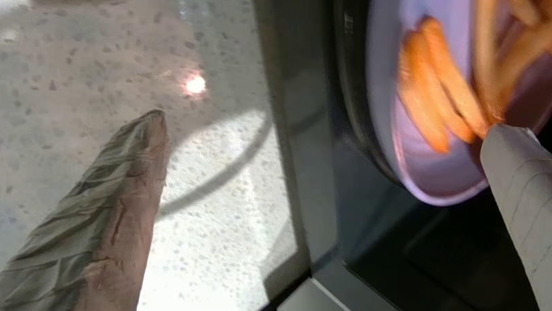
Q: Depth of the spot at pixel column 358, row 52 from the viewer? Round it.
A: 14 centimetres
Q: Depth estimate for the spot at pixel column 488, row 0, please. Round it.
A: 18 centimetres
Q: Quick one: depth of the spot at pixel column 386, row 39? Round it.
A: 13 centimetres
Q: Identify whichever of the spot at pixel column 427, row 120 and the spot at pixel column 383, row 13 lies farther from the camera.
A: the spot at pixel column 427, row 120
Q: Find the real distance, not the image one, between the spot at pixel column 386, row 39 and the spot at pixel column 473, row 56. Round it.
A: 9 centimetres
